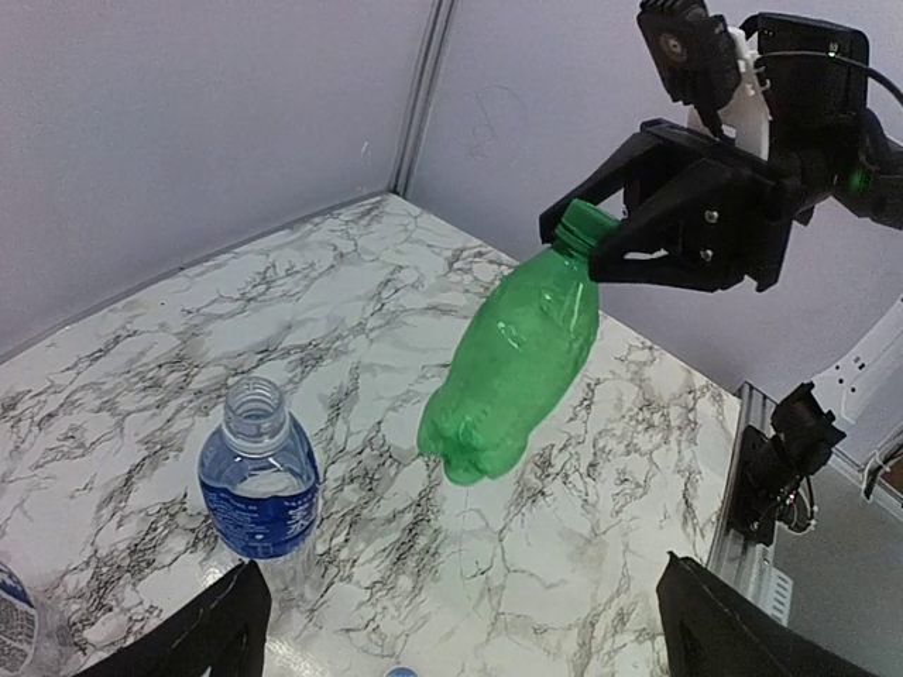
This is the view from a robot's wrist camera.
<question>Toward the green bottle seen at (522, 353), how far does the green cap seen at (584, 226) need to go in each camera direction: left/right, up/down, forward/back? (in inches) Roughly is fine.</question>
<answer>1 in to the left, then 2 in down, then 1 in forward.</answer>
<question>Which way along the left-right axis of the frame is the hand from the shiny blue label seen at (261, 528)?</question>
<answer>Right.</answer>
<question>Will moving the gripper forward by 1.7 in overshoot the shiny blue label at the fingertips? Return a boolean.</question>
<answer>False</answer>
<question>Determine whether the shiny blue label is down or up from the green cap seen at (584, 226) in the image.</question>
<answer>Down.</answer>
